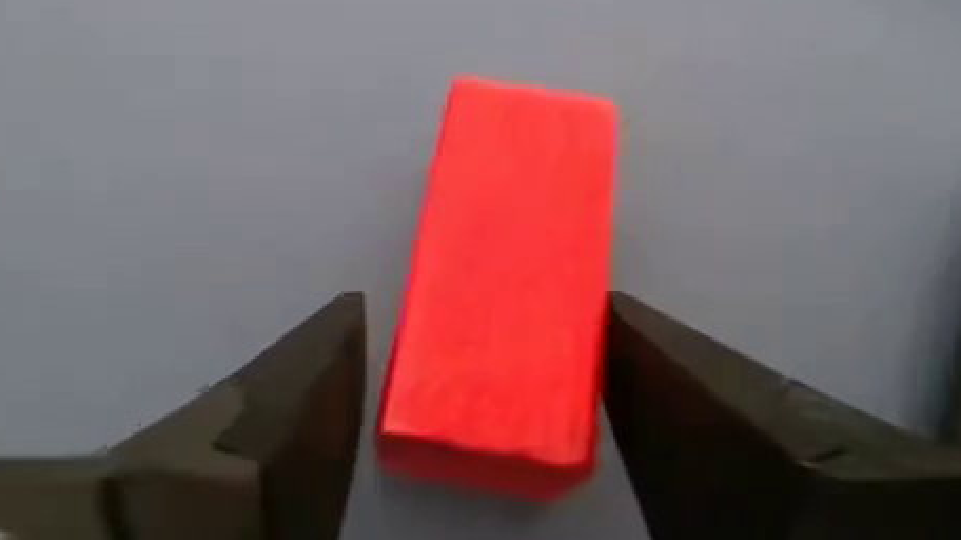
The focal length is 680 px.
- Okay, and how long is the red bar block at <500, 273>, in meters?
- 0.063m
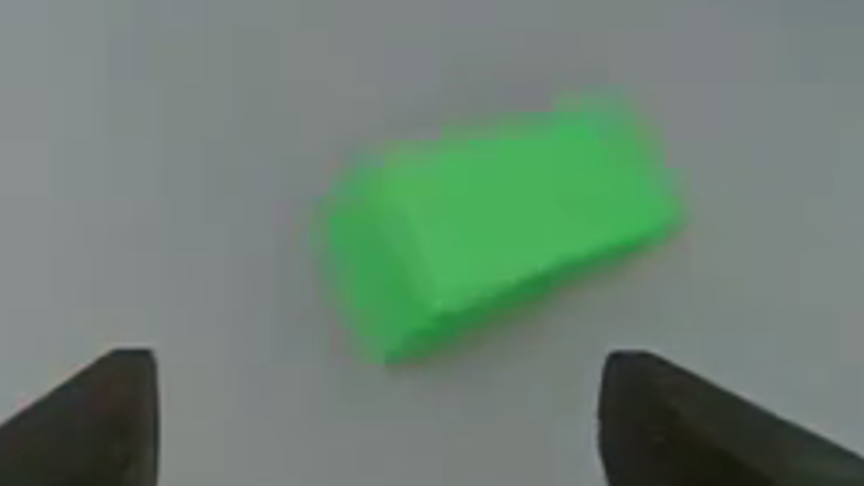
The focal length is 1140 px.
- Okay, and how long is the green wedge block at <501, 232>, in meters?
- 0.069m
